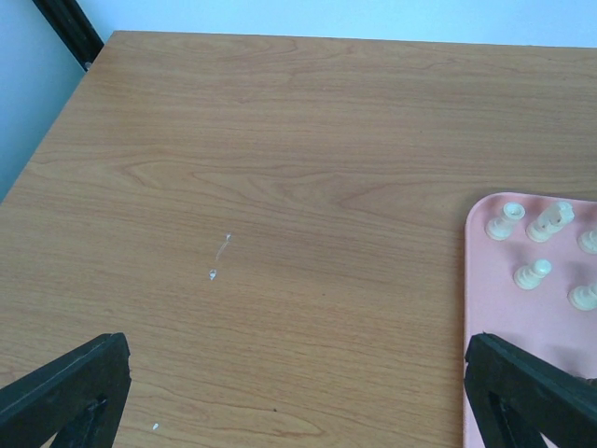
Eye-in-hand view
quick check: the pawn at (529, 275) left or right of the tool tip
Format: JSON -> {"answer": "right"}
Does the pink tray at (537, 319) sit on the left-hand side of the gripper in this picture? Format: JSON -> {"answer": false}
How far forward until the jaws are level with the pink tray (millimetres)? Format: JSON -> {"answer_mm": 120}
